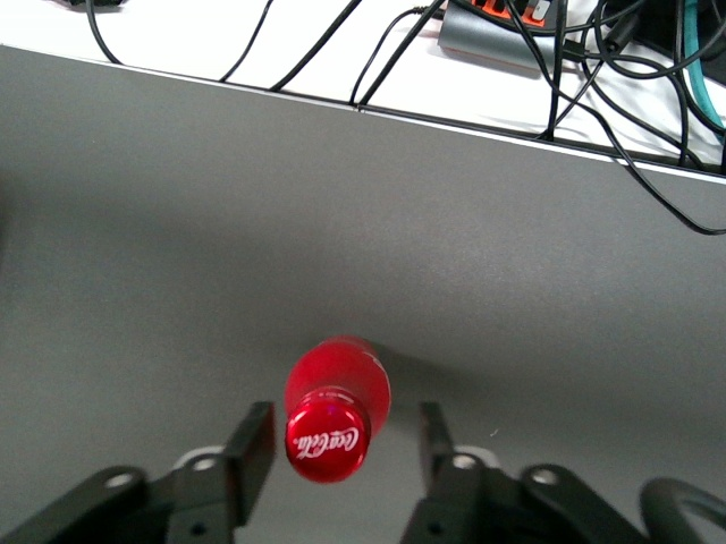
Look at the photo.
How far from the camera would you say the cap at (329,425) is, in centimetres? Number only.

14.0

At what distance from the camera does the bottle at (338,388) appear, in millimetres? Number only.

153

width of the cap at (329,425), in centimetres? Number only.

2.7

